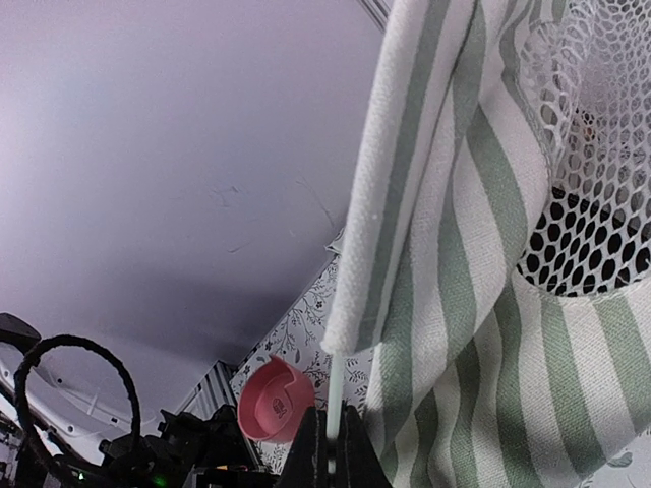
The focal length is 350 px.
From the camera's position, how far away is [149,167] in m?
0.506

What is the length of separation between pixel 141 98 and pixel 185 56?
9.7cm

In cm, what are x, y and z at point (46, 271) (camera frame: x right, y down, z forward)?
(-49.9, 5.4, 47.4)

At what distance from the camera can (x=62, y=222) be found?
46.6 cm

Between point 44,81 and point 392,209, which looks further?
point 44,81

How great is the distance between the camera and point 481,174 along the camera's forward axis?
0.288ft

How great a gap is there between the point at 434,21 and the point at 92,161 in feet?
1.881

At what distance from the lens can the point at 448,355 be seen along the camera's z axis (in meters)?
0.091

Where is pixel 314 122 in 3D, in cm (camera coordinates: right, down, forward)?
(-2.3, -21.9, 61.3)

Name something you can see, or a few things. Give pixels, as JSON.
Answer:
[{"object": "white pole", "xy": [335, 405]}]

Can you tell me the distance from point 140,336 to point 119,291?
103 mm

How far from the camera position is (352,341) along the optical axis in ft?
0.222

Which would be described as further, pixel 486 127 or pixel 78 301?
pixel 78 301

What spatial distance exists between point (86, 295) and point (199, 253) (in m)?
0.233

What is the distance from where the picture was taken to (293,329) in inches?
23.02

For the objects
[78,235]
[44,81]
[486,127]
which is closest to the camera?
[486,127]

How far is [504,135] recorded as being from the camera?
87 mm

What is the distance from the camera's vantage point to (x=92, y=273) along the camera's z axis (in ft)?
1.692
